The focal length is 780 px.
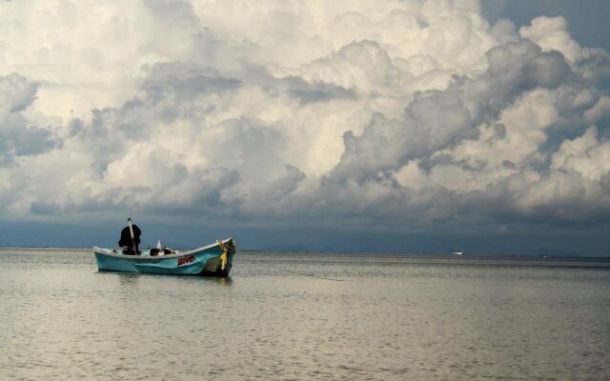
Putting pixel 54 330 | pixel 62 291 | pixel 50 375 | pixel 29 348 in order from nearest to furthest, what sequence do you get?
1. pixel 50 375
2. pixel 29 348
3. pixel 54 330
4. pixel 62 291

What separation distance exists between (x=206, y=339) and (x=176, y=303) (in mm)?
17672

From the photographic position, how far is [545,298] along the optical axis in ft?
227

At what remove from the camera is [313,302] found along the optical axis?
5744 cm

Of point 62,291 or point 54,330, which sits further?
point 62,291

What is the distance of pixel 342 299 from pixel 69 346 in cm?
3211

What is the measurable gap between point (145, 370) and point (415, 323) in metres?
20.6

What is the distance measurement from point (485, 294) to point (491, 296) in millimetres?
2696

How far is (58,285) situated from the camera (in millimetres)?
72625

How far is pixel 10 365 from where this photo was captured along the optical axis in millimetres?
26609

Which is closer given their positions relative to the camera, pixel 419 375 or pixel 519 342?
pixel 419 375

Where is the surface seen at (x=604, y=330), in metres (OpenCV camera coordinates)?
(16.50, 7.68, 42.66)

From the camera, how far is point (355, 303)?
57000 mm

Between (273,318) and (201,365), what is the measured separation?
1672 cm

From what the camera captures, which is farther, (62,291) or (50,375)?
(62,291)

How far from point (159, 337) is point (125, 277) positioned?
4607 cm

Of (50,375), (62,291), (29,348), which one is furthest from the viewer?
(62,291)

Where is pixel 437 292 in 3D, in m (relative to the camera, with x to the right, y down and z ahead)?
(12.78, 9.85, 74.50)

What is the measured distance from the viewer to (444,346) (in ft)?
111

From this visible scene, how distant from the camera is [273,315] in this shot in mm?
45969

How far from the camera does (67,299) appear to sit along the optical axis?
5447 cm

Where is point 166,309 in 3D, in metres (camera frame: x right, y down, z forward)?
(-8.50, 7.28, 47.53)

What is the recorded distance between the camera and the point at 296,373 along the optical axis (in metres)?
26.5
